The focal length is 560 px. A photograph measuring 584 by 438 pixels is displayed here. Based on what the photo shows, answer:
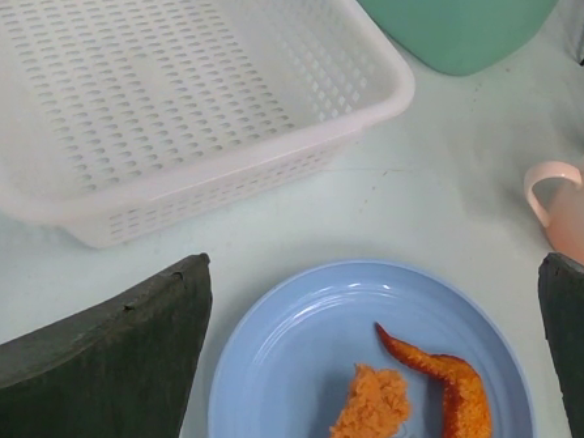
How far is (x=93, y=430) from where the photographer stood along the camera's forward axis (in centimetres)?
9.5

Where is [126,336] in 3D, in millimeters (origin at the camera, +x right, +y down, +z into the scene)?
(-29, 21, 106)

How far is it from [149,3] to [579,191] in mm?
410

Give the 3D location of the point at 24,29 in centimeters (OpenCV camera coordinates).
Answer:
(-21.7, -15.7, 49.4)

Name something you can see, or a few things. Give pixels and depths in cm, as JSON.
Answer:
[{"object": "blue plate", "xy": [273, 392], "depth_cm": 35.2}]

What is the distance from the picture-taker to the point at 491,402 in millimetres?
355

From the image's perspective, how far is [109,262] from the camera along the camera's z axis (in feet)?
1.289

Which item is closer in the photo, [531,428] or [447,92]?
[531,428]

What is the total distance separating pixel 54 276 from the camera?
382mm

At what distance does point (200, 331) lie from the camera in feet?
0.488

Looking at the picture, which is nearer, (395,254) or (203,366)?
(203,366)

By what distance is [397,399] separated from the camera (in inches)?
12.91

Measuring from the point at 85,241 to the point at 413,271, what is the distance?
213 mm

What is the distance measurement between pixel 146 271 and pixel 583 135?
1.389 feet

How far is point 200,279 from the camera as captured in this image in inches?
5.81

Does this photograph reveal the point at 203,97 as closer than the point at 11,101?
No

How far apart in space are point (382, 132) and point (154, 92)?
19.1cm

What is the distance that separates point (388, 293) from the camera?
0.391 m
